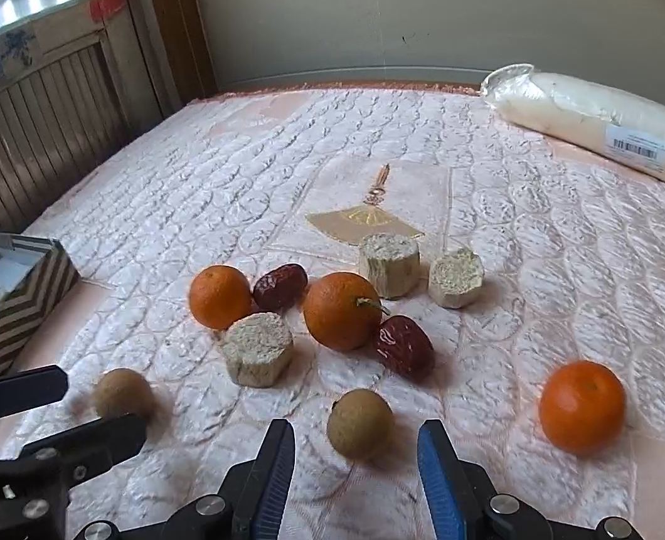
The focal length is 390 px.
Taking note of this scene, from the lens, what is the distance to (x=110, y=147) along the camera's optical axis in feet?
1.999

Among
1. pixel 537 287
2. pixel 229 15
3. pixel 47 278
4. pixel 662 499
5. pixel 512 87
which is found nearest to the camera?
pixel 662 499

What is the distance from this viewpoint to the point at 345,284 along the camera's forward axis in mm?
157

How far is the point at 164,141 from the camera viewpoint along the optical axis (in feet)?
1.542

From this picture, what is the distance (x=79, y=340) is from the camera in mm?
198

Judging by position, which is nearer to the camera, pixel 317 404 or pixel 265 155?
pixel 317 404

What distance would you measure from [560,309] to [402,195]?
0.435 ft

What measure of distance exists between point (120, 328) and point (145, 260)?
0.064m

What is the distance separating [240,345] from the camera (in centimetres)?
15.6

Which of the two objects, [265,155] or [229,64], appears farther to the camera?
[229,64]

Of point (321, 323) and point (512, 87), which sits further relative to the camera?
point (512, 87)

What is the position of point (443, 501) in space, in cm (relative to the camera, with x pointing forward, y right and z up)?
(7.6, 2.6, -5.4)

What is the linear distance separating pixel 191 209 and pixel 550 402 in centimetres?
27.5

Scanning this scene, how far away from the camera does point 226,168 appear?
339 mm

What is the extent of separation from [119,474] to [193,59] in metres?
0.815

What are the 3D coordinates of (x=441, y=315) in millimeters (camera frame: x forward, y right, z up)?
(173, 51, -21)

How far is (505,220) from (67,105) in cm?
67.1

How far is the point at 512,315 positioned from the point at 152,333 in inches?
7.26

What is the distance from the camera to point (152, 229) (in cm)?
28.2

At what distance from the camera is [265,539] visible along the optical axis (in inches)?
2.63

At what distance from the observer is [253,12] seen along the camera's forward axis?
2.127 ft

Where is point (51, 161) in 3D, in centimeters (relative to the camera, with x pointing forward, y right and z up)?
(49.7, -45.8, 20.0)

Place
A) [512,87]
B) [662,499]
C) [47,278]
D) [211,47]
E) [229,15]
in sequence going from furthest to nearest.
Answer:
[211,47], [229,15], [512,87], [47,278], [662,499]
